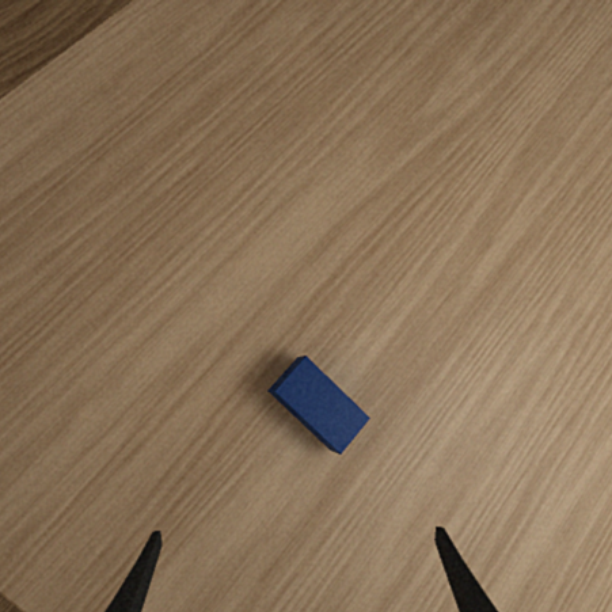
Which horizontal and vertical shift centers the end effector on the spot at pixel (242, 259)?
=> I'd say 3.5 cm to the left and 4.8 cm up.
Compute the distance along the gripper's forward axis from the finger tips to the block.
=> About 14.2 cm, forward only.
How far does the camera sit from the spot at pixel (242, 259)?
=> Somewhere near 31.6 cm.
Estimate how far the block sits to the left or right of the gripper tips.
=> Something like 1.5 cm to the right.
